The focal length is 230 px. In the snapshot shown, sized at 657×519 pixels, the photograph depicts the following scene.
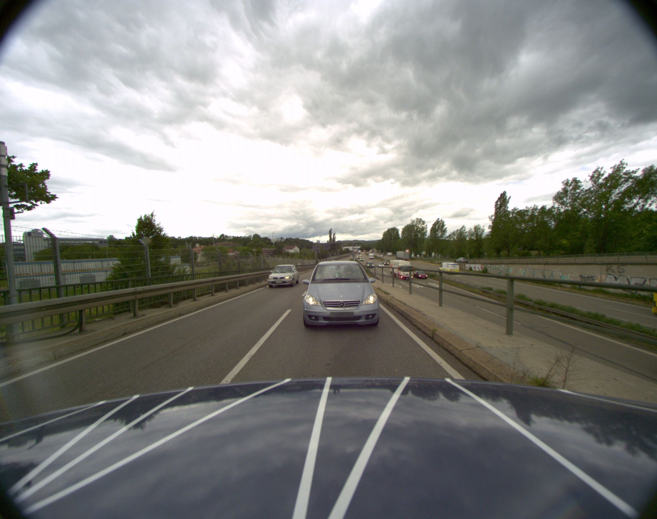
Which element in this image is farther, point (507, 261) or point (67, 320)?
point (507, 261)

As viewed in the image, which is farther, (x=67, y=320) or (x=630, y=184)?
(x=630, y=184)

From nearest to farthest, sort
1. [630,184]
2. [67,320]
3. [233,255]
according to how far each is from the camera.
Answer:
[67,320] → [233,255] → [630,184]

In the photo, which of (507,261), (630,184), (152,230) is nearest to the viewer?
(152,230)

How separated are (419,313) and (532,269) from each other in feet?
155

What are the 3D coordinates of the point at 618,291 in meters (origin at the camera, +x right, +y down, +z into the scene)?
(34.78, 3.54, 27.77)

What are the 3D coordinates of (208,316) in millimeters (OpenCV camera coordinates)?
(-3938, 1761, 7498)

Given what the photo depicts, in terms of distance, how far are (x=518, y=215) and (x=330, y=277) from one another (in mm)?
62083

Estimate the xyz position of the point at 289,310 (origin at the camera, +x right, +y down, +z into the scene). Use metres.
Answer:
(-1.41, 1.68, 8.11)

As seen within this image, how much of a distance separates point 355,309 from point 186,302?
7.60 metres

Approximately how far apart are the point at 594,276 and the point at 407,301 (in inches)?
1541

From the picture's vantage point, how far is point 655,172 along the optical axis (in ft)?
119

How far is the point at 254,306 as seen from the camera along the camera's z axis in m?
9.05

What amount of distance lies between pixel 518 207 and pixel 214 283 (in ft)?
229

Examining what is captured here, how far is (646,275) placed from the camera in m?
25.3

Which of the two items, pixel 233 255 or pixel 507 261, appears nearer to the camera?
pixel 233 255

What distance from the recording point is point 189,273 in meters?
10.1

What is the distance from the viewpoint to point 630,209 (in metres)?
38.1

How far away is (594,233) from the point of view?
145 feet

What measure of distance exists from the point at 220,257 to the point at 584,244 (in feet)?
224

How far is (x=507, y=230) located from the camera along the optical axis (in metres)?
52.6

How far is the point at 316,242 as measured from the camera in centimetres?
6976

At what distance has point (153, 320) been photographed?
21.3 feet
